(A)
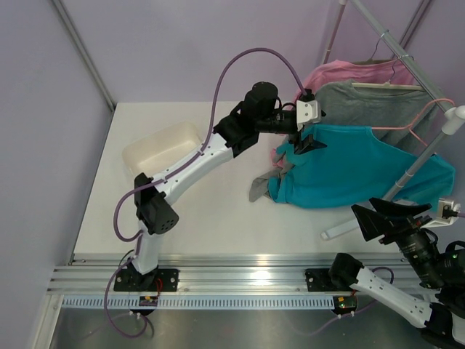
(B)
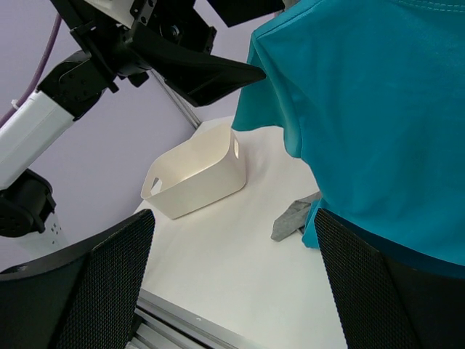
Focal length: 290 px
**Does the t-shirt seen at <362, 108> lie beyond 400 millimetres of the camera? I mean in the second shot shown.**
No.

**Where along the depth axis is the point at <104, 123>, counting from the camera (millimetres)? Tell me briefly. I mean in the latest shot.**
Around 966 millimetres.

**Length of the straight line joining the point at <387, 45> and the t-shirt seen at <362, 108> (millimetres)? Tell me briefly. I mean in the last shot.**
Looks like 68 millimetres.

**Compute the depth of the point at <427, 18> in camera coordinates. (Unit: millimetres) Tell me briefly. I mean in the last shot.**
Close to 179 millimetres.

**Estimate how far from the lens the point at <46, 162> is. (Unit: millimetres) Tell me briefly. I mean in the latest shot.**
About 837 millimetres from the camera.

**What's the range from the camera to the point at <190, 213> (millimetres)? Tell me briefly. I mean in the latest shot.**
The camera is 818 millimetres from the point at <190, 213>.

